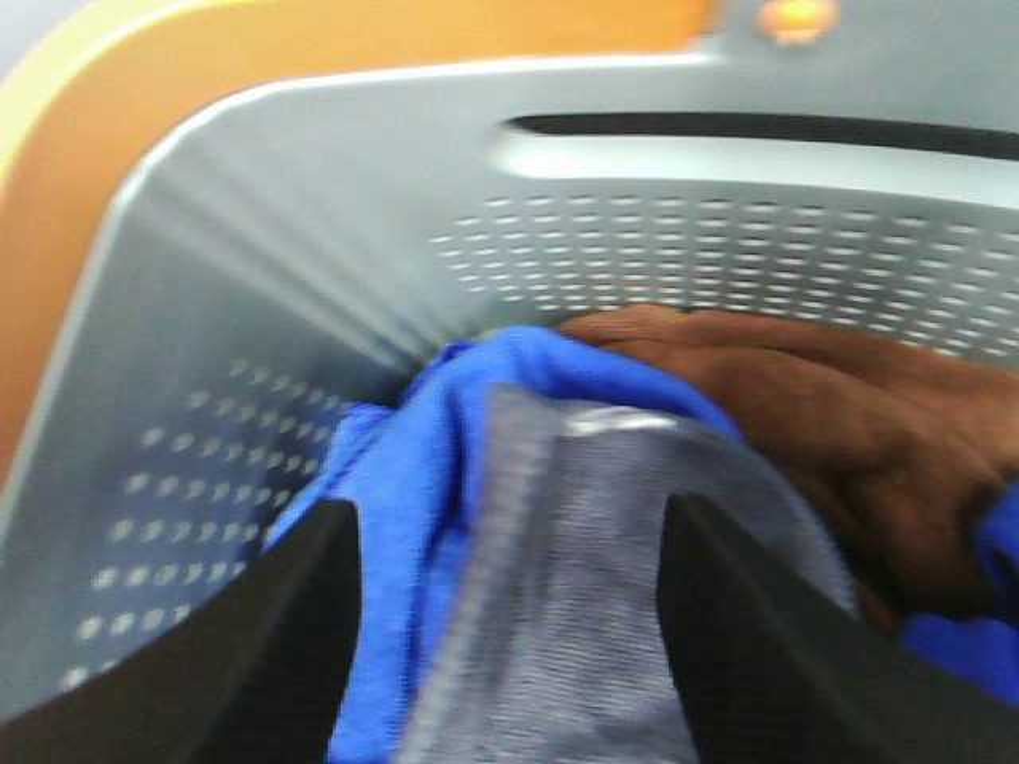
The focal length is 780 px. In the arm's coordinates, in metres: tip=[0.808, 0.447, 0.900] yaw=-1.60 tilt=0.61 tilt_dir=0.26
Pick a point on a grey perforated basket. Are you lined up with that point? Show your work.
Grey perforated basket: at (320, 239)
Where the gripper would land, going straight down: (559, 543)
Error right in the picture ≈ -0.052 m
Error up in the picture ≈ 0.069 m
Picture right, in the arm's axes = (cos(yaw), sin(yaw)) = (cos(-1.60), sin(-1.60)) = (-0.029, -1.000)
Picture up, in the arm's axes = (-sin(yaw), cos(yaw)) = (1.000, -0.029)
Move = error right * picture right + error up * picture up = -0.052 * (-0.029, -1.000) + 0.069 * (1.000, -0.029) = (0.071, 0.050) m
New position = tip + move = (0.808, 0.447) + (0.071, 0.050) = (0.879, 0.497) m
Distance to move = sqrt(0.071^2 + 0.050^2) = 0.087 m
Lined up (within 0.02 m)? 0.087 >= 0.02, so no
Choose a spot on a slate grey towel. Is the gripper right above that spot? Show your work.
Slate grey towel: at (591, 589)
Where the gripper would land, going straight down: (559, 543)
Error right in the picture ≈ 0.007 m
Error up in the picture ≈ -0.011 m
Picture right, in the arm's axes = (cos(yaw), sin(yaw)) = (cos(-1.60), sin(-1.60)) = (-0.029, -1.000)
Picture up, in the arm's axes = (-sin(yaw), cos(yaw)) = (1.000, -0.029)
Move = error right * picture right + error up * picture up = 0.007 * (-0.029, -1.000) + (-0.011) * (1.000, -0.029) = (-0.011, -0.007) m
New position = tip + move = (0.808, 0.447) + (-0.011, -0.007) = (0.797, 0.440) m
Distance to move = sqrt((-0.011)^2 + (-0.007)^2) = 0.013 m
Lined up (within 0.02 m)? 0.013 < 0.02, so yes
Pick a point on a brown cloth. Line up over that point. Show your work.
Brown cloth: at (828, 413)
Where the gripper would land, going straight down: (559, 543)
Error right in the picture ≈ 0.071 m
Error up in the picture ≈ 0.035 m
Picture right, in the arm's axes = (cos(yaw), sin(yaw)) = (cos(-1.60), sin(-1.60)) = (-0.029, -1.000)
Picture up, in the arm's axes = (-sin(yaw), cos(yaw)) = (1.000, -0.029)
Move = error right * picture right + error up * picture up = 0.071 * (-0.029, -1.000) + 0.035 * (1.000, -0.029) = (0.033, -0.072) m
New position = tip + move = (0.808, 0.447) + (0.033, -0.072) = (0.841, 0.375) m
Distance to move = sqrt(0.033^2 + (-0.072)^2) = 0.079 m
Lined up already (within 0.02 m)? 0.079 >= 0.02, so no
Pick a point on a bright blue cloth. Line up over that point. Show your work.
Bright blue cloth: at (464, 400)
Where the gripper would land, going straight down: (559, 543)
Error right in the picture ≈ -0.024 m
Error up in the picture ≈ 0.035 m
Picture right, in the arm's axes = (cos(yaw), sin(yaw)) = (cos(-1.60), sin(-1.60)) = (-0.029, -1.000)
Picture up, in the arm's axes = (-sin(yaw), cos(yaw)) = (1.000, -0.029)
Move = error right * picture right + error up * picture up = -0.024 * (-0.029, -1.000) + 0.035 * (1.000, -0.029) = (0.036, 0.023) m
New position = tip + move = (0.808, 0.447) + (0.036, 0.023) = (0.844, 0.470) m
Distance to move = sqrt(0.036^2 + 0.023^2) = 0.043 m
Lined up already (within 0.02 m)? 0.043 >= 0.02, so no
